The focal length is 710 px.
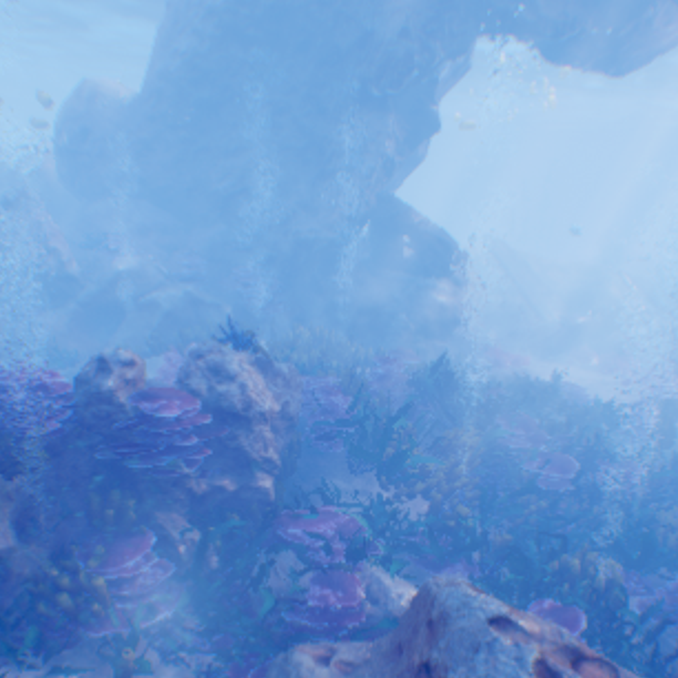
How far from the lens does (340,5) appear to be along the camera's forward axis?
70.5 feet

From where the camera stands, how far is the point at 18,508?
334 inches

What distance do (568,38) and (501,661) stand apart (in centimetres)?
1959

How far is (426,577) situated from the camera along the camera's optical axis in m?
10.4

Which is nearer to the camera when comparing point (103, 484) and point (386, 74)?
point (103, 484)

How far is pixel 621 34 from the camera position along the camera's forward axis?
857 inches

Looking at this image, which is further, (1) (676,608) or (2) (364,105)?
(2) (364,105)

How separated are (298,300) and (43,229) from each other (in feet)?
24.8

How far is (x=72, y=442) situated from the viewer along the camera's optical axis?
917 cm

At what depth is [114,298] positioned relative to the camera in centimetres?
2138

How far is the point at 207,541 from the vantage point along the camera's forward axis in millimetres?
8992

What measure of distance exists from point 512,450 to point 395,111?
12.8 meters

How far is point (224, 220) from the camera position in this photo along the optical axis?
2409cm

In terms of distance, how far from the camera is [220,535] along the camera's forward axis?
9844 millimetres

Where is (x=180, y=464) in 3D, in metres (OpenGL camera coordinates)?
(-2.13, -1.75, -9.47)

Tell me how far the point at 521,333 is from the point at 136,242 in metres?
17.4

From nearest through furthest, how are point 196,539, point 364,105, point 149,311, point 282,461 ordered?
point 196,539 → point 282,461 → point 149,311 → point 364,105

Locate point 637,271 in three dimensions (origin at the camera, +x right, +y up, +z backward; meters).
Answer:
(21.29, 4.35, -51.42)

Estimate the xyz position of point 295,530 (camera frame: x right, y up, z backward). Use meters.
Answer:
(-0.61, -2.77, -9.77)

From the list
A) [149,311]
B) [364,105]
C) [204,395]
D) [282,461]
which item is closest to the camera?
[204,395]

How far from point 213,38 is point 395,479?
1599cm

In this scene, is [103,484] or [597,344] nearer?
[103,484]

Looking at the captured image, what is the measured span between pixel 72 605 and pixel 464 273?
63.4 feet
